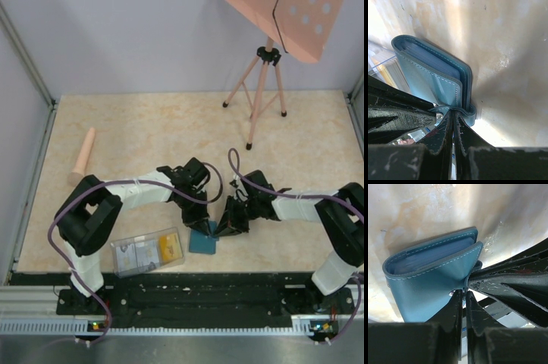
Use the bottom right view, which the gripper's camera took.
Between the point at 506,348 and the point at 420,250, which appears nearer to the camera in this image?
the point at 506,348

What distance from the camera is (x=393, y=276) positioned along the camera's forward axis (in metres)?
0.104

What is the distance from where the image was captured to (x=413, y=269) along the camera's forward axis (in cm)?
11.6

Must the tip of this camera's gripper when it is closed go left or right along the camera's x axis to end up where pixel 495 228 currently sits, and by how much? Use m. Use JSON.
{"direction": "right", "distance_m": 0.028}

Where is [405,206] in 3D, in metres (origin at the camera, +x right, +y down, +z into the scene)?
(-0.029, -0.038, 0.091)

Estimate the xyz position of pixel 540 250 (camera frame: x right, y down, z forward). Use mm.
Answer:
(61, -18, 118)

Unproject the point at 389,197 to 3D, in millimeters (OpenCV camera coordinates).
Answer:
(-35, -39, 84)

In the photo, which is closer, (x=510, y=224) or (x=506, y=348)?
(x=506, y=348)

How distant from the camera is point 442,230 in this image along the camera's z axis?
0.116m

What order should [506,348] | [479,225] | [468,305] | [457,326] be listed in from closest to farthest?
1. [506,348]
2. [457,326]
3. [468,305]
4. [479,225]

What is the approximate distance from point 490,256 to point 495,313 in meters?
0.212

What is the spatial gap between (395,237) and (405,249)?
0.012 m

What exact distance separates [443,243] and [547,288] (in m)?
0.086

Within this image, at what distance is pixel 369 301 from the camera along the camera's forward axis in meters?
0.138

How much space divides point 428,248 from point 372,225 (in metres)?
0.039

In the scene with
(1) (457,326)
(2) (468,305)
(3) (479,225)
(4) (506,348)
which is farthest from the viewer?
(3) (479,225)

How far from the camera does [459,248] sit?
0.125 m

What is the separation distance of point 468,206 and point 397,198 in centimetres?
4.6

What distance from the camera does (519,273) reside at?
0.386 ft

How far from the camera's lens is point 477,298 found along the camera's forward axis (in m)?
0.257

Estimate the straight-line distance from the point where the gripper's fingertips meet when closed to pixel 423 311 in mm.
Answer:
40

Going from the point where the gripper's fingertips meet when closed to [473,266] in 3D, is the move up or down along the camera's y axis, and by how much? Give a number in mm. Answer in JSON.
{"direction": "up", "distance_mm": 25}

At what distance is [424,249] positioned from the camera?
0.384 feet

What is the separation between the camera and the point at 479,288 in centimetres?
15.2

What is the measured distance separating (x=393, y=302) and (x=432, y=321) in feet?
0.301

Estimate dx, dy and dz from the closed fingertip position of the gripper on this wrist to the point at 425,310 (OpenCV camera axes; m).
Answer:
(-0.035, 0.014, 0.001)

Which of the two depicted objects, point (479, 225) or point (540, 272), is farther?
point (479, 225)
